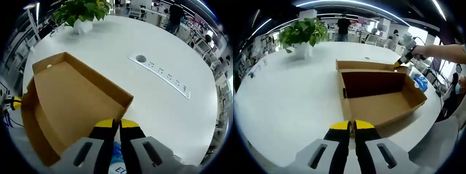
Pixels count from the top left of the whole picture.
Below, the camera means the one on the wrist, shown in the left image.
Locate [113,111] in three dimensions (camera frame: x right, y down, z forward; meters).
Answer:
(-0.008, 0.058, 0.162)

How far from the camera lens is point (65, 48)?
13.21 inches

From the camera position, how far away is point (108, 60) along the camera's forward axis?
0.880ft

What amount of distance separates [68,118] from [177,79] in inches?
14.32

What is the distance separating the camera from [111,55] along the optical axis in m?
0.278

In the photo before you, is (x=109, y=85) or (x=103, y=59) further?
(x=103, y=59)

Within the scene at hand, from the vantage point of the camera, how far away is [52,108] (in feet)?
0.414

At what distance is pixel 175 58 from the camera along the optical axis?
28.4 centimetres

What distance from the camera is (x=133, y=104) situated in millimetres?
197

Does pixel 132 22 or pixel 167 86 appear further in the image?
pixel 132 22

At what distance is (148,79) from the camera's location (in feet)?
0.752

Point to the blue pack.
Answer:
[118, 161]

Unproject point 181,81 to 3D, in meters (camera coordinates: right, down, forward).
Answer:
(0.260, -0.019, 0.227)

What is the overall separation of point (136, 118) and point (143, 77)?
127 millimetres

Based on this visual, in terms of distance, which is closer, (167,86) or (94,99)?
(94,99)

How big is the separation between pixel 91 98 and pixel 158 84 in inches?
8.07

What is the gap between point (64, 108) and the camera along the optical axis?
0.459 ft

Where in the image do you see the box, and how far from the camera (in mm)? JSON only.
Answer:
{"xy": [69, 105], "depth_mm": 150}

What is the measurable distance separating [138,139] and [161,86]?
0.685 feet
